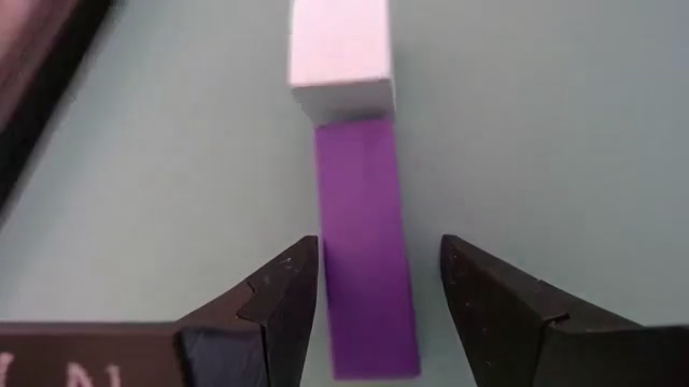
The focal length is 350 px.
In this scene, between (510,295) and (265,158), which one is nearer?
(510,295)

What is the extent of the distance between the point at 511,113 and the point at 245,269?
0.324ft

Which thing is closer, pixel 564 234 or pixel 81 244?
pixel 564 234

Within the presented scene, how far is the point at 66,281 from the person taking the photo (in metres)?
0.13

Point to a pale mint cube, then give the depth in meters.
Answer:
(339, 54), 0.092 meters

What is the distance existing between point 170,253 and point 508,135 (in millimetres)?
119

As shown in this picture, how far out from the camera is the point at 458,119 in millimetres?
111

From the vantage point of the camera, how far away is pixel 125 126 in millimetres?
133

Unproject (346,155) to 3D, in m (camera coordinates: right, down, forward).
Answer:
(0.000, -0.012, 0.103)

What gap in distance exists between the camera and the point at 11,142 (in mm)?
137

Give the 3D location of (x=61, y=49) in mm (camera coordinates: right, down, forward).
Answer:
(-116, -60, 140)

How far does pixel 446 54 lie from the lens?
116 mm

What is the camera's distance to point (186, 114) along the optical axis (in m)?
0.13

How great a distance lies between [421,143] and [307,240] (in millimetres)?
47

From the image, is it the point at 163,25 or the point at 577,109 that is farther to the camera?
the point at 163,25

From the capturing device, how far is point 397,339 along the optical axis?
93 mm

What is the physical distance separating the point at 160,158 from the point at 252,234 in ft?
0.15

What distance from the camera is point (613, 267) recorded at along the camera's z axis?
0.316ft

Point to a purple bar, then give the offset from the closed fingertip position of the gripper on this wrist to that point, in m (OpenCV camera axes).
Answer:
(366, 269), offset (-0.005, 0.001, -0.012)
